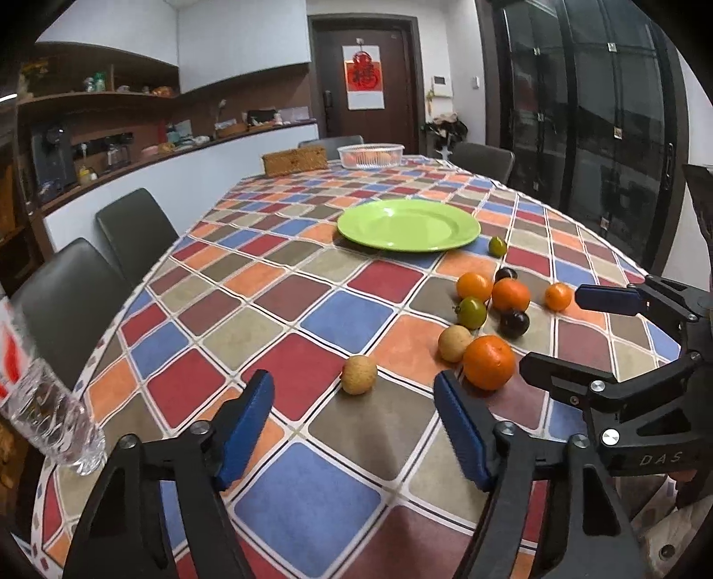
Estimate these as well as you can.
the tan fruit at column 359, row 374 width estimate = 2.5 centimeters.
larger camera distance the green plate at column 408, row 225 or the tan fruit at column 359, row 374 = The green plate.
point-to-point distance the green plate at column 408, row 225–the tan fruit at column 359, row 374 = 30.6 centimeters.
